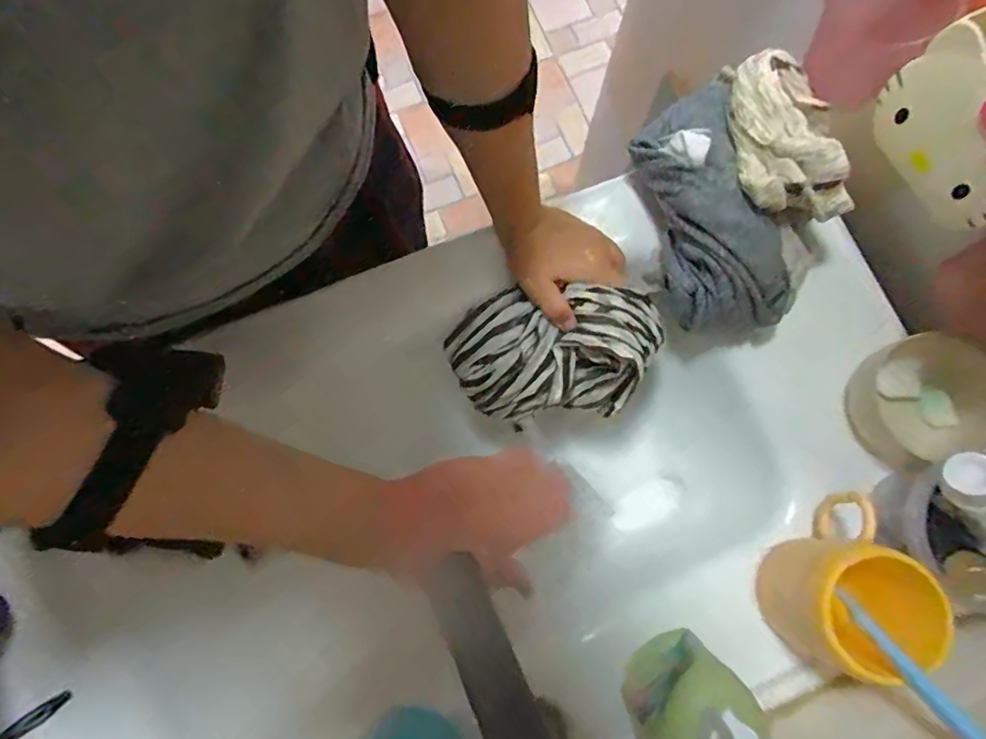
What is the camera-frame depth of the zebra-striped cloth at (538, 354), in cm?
47.4
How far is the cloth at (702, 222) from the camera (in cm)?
46.1
